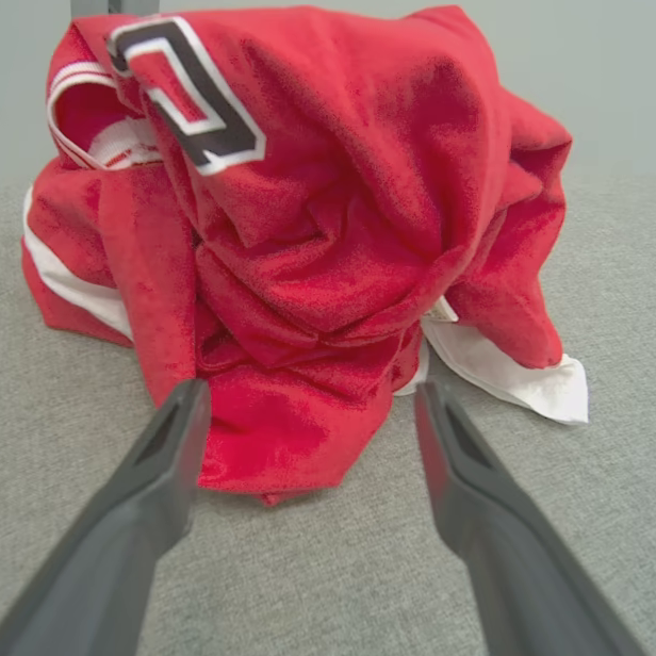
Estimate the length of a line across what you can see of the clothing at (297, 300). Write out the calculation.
Real size ~ 12.5 cm
Edge pixels: (297, 9), (297, 492)
Size in the image = 492 - 9 = 483 px
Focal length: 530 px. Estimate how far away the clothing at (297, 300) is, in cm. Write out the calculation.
Distance = focal length * real size / size in the image = 530 * 12.5 / 483 = 13.7 cm
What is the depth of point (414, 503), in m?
0.19
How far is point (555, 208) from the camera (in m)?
0.17
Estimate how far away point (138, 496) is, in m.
0.08
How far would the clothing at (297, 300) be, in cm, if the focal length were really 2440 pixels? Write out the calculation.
Distance = focal length * real size / size in the image = 2440 * 12.5 / 483 = 63.1 cm
